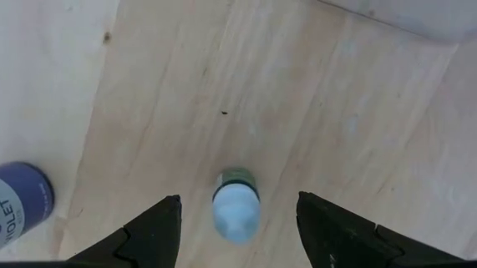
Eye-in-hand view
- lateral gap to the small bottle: Left: 2 mm
